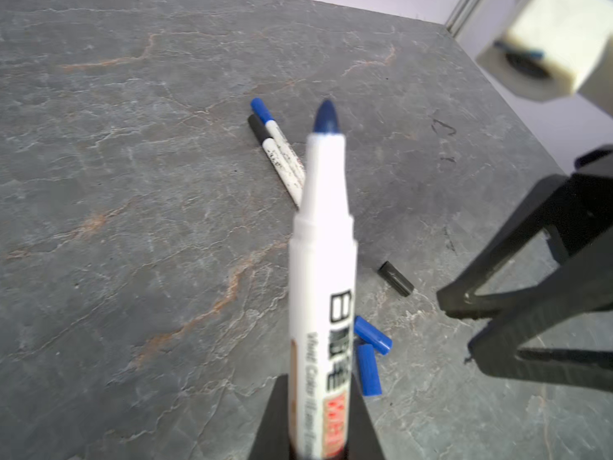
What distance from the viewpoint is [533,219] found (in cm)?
13.2

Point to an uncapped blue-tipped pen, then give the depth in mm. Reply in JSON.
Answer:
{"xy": [322, 263], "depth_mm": 52}

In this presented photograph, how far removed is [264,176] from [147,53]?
7.50 inches

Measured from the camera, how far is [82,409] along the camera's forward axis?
0.544ft

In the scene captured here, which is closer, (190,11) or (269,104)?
(269,104)

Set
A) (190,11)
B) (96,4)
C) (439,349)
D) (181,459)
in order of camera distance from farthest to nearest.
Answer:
1. (190,11)
2. (96,4)
3. (439,349)
4. (181,459)

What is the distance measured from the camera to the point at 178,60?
0.32 metres

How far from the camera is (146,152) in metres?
0.26

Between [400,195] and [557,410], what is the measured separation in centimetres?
24.5

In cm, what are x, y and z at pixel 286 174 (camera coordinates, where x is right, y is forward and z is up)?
(-1.9, 27.8, 5.1)

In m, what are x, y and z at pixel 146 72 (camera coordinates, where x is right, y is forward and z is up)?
(-0.170, 0.301, 0.157)

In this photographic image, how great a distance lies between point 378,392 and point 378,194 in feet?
0.63

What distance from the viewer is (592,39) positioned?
0.271 feet

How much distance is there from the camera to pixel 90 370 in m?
0.17

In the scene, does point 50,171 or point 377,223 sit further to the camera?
point 377,223

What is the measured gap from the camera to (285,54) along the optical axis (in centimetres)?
39.4

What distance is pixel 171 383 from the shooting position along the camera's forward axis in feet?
0.60

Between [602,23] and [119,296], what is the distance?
0.27m
